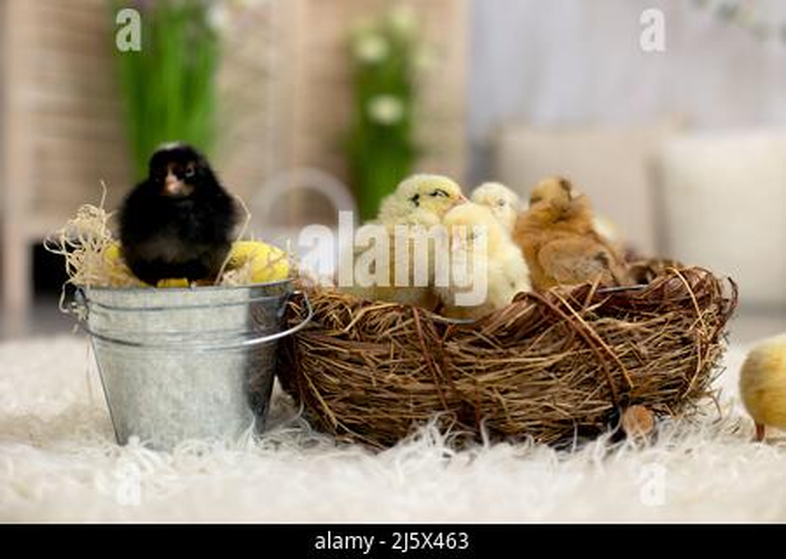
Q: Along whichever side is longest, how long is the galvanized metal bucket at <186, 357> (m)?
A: The longest visible dimension of the galvanized metal bucket at <186, 357> is 0.126 meters.
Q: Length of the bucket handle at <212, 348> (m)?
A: In real life, the bucket handle at <212, 348> is about 0.131 meters long.
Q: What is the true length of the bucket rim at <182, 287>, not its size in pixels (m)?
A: Based on the photo, the length of the bucket rim at <182, 287> is estimated at 0.124 meters.
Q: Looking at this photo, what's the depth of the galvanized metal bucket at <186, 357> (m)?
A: In this image, the depth of the galvanized metal bucket at <186, 357> is roughly 0.811 meters.
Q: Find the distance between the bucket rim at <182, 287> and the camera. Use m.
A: In this image, the depth of the bucket rim at <182, 287> is roughly 0.805 meters.
